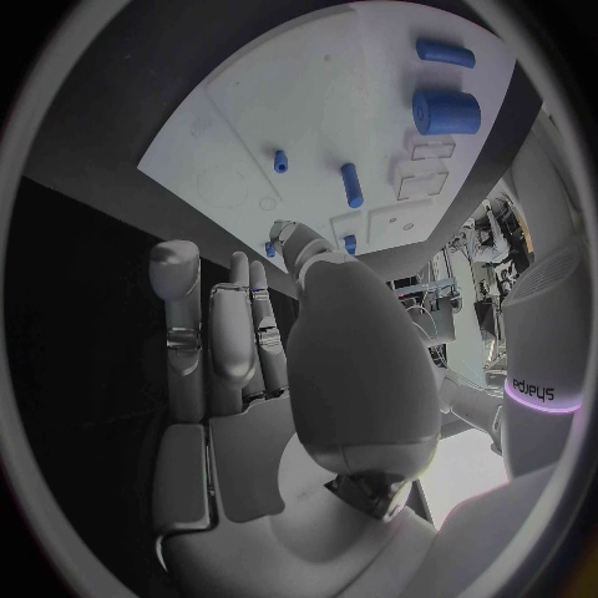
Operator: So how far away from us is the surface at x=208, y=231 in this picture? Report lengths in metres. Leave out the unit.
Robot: 0.245
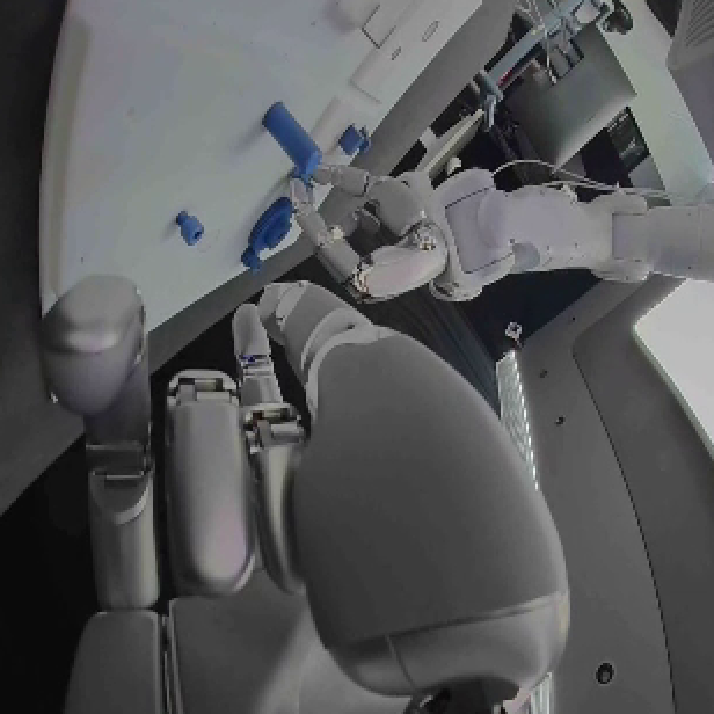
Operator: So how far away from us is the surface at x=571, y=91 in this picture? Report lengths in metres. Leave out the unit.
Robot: 1.077
